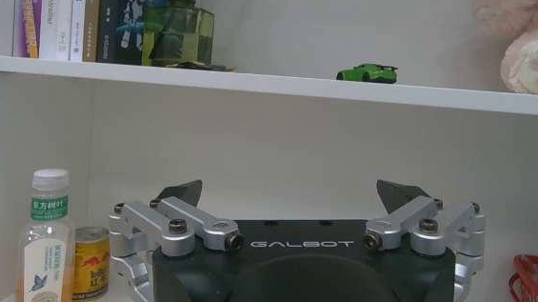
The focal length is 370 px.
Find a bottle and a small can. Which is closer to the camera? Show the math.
Bottle: at (46, 249), depth ≈ 45.0 cm
Small can: at (92, 253), depth ≈ 52.9 cm
Compare the depths: 45.0 < 52.9
Closer: bottle
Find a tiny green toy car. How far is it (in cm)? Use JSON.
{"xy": [369, 71], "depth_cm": 41.8}
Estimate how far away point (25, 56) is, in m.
0.509
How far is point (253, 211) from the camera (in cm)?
63.1
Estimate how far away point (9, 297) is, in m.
0.538
